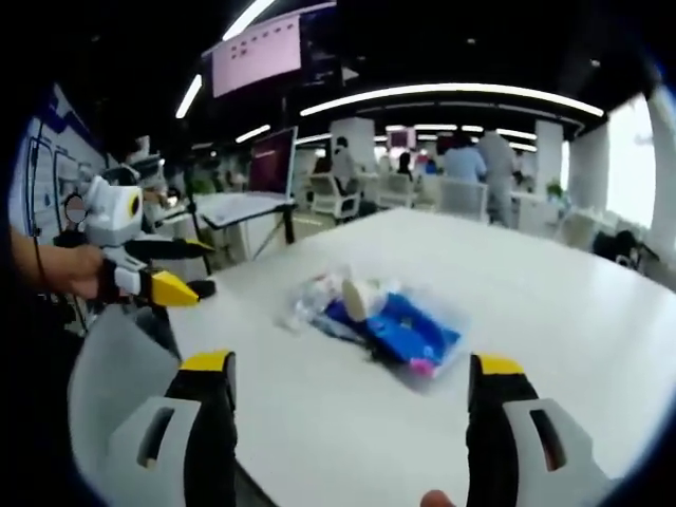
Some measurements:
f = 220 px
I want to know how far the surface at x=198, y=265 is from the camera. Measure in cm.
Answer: About 154.6 cm
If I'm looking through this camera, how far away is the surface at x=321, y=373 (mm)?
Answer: About 280 mm
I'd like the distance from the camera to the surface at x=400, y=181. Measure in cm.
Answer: About 275.9 cm
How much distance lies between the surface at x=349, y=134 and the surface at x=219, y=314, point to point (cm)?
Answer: About 534.1 cm
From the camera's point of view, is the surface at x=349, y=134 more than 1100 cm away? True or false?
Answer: False
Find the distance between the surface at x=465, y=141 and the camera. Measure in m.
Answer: About 2.074 m
